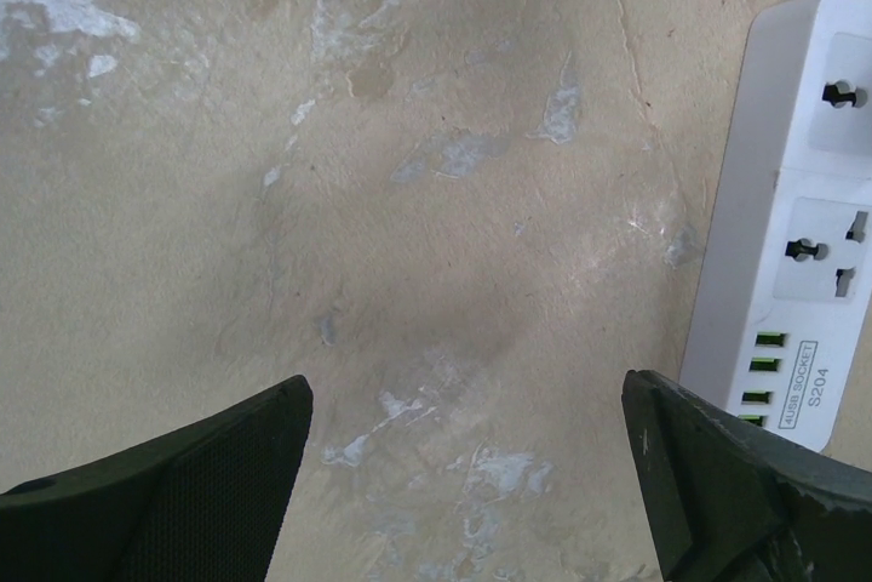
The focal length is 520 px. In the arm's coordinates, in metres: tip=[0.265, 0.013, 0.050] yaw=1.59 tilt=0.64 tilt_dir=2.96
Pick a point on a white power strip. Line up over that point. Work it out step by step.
White power strip: pixel (839, 66)
Where the gripper would land: (462, 337)
Error right in the image ≈ 0.114 m
Error up in the image ≈ 0.093 m
Image right, in the arm's axes = (cos(yaw), sin(yaw)) = (cos(1.59), sin(1.59)) = (-0.019, 1.000)
Image up, in the arm's axes = (-sin(yaw), cos(yaw)) = (-1.000, -0.019)
Move = error right × image right + error up × image up = 0.114 × (-0.019, 1.000) + 0.093 × (-1.000, -0.019) = (-0.095, 0.112) m
New position = tip + move = (0.265, 0.013) + (-0.095, 0.112) = (0.170, 0.125) m
Distance to move = √((-0.095)² + 0.112²) = 0.147 m
Lined up before the move (within 0.02 m)? 0.147 ≥ 0.02, so no
